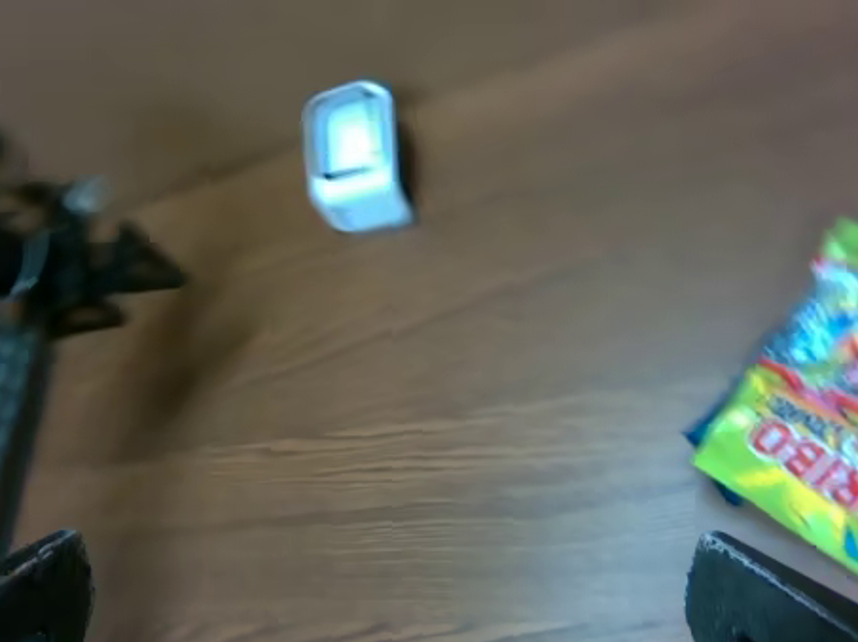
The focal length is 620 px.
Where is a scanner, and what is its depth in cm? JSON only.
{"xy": [353, 154], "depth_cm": 60.6}
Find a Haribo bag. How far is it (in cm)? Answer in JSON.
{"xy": [847, 455], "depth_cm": 35.4}
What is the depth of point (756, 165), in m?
0.490
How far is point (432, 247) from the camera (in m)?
0.607
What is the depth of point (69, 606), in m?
0.089
